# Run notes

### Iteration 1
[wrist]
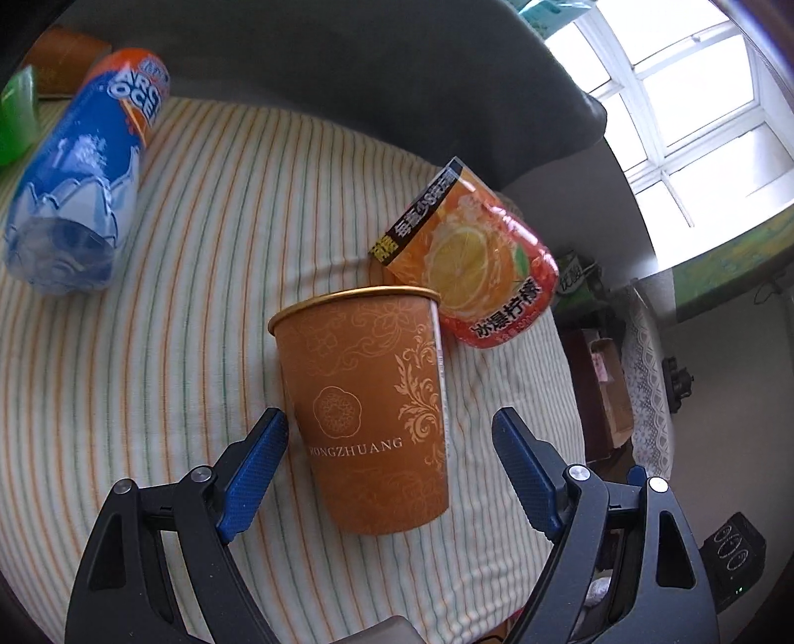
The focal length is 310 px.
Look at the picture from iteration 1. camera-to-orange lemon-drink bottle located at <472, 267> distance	16.1 centimeters

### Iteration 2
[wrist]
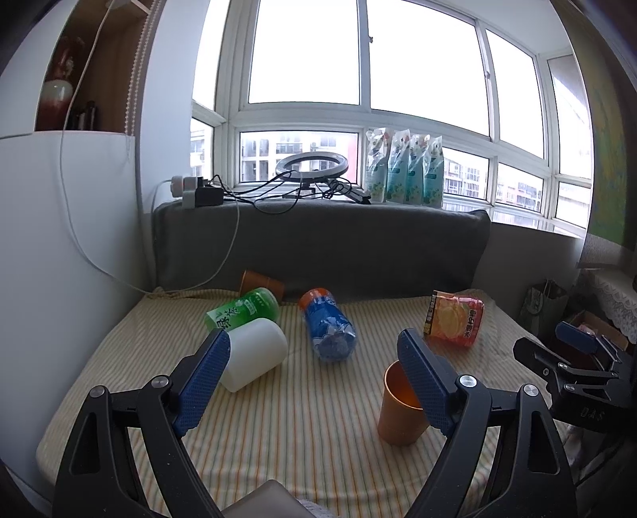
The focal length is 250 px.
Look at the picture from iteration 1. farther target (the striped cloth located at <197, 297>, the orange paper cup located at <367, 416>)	The striped cloth
